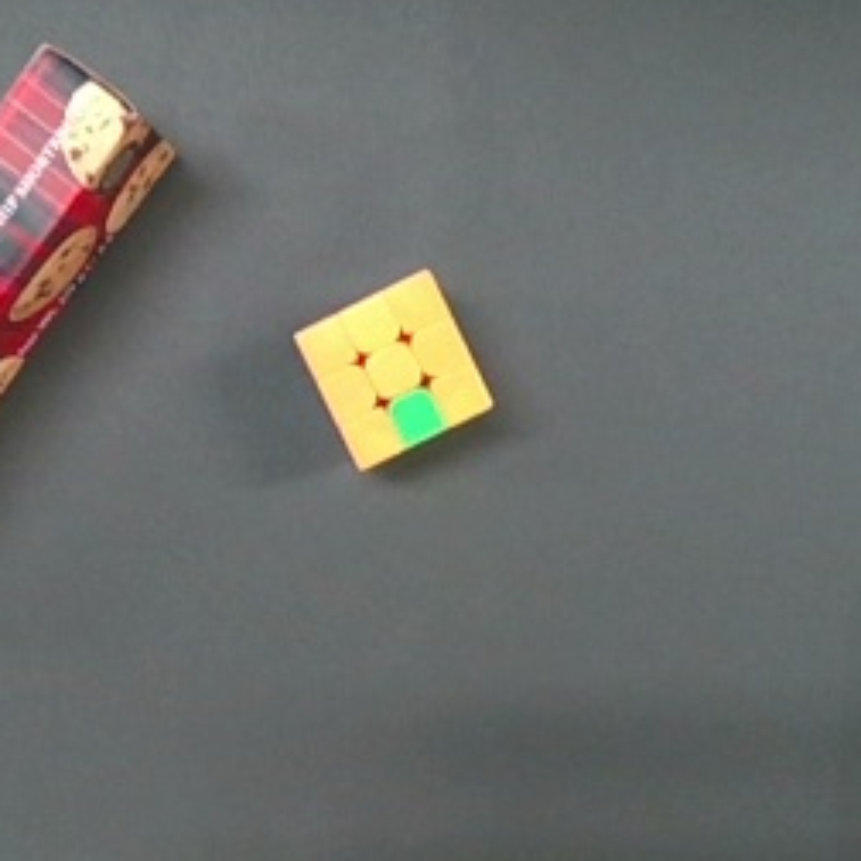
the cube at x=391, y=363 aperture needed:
55 millimeters.
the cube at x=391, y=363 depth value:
486 millimeters.
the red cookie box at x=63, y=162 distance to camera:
450 millimeters.
